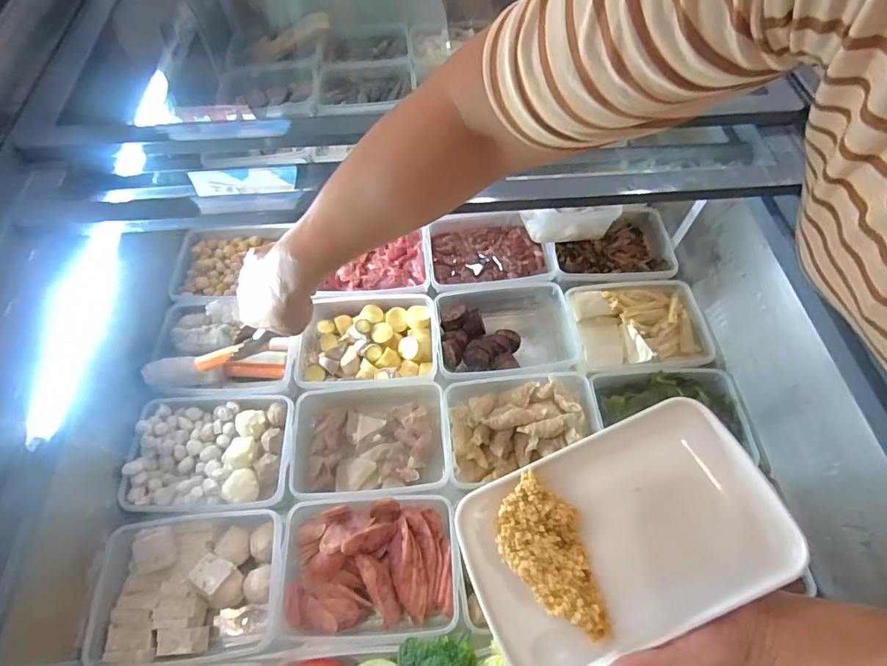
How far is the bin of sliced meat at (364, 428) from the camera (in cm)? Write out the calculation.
Edges: (293, 443), (443, 443)
Real size ≈ 17.8 cm
Size in the image = 443 - 293 = 150 px
Focal length ≈ 480 px
Distance from the camera = focal length * real size / size in the image = 480 * 17.8 / 150 = 57.0 cm
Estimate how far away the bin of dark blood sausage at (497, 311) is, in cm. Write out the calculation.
Edges: (442, 370), (578, 355)
Real size ≈ 18.5 cm
Size in the image = sqrt((578 - 442)^2 + (370 - 355)^2) = 137 px
Distance from the camera = focal length * real size / size in the image = 480 * 18.5 / 137 = 64.8 cm
